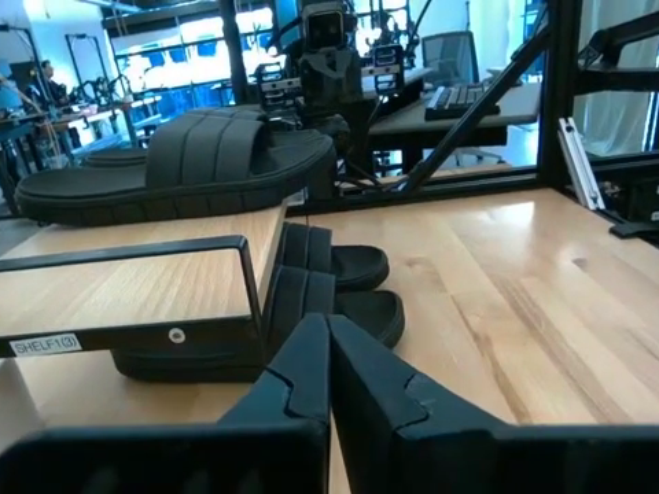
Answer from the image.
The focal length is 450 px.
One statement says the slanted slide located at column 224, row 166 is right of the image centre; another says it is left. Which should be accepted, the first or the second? the second
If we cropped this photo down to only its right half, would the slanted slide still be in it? no
